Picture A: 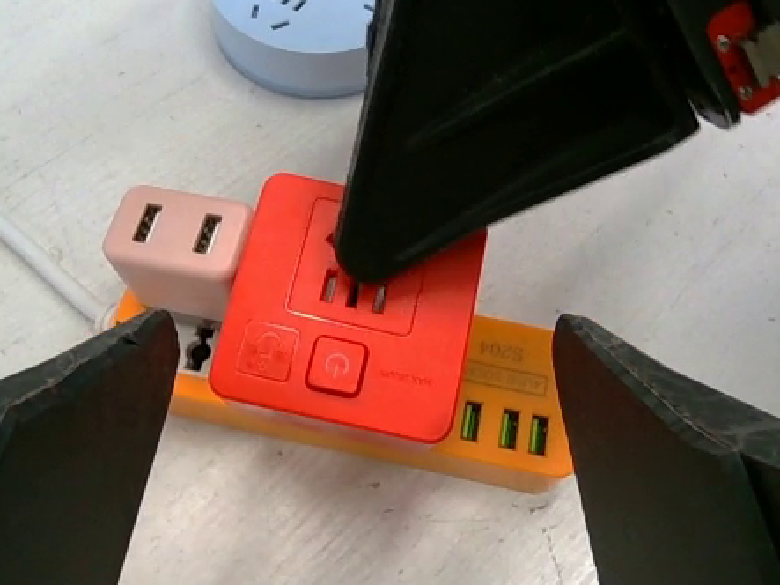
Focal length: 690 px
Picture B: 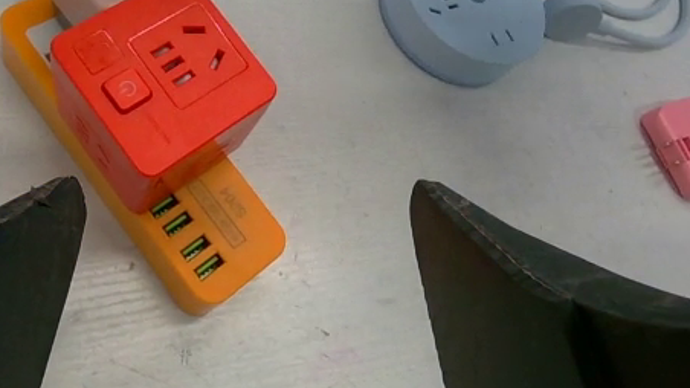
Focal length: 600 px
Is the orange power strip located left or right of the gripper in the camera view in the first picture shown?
Right
